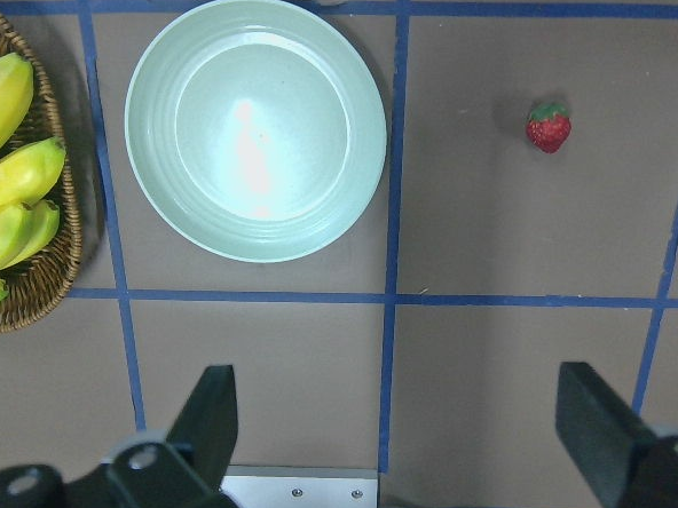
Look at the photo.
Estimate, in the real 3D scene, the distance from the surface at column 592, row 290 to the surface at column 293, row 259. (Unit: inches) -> 10.3
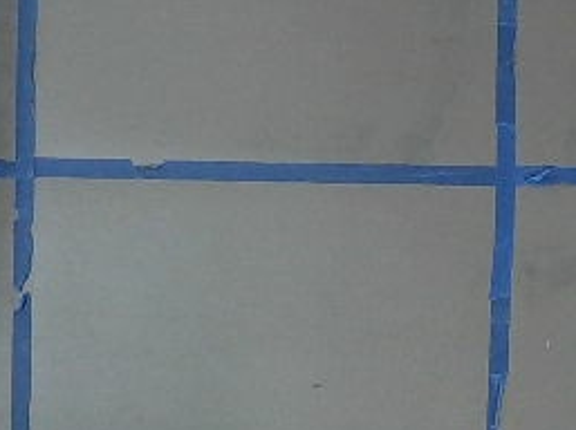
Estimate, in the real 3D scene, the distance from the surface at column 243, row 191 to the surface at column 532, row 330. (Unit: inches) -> 6.4
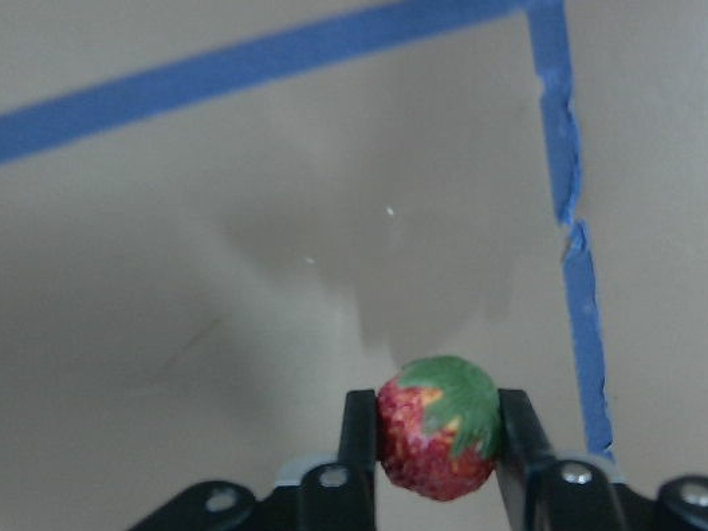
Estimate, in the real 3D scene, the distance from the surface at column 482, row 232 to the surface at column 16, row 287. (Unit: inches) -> 4.7
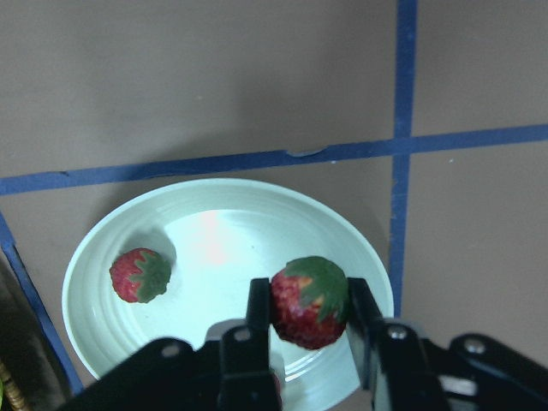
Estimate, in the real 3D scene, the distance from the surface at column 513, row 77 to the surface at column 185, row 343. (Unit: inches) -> 8.0
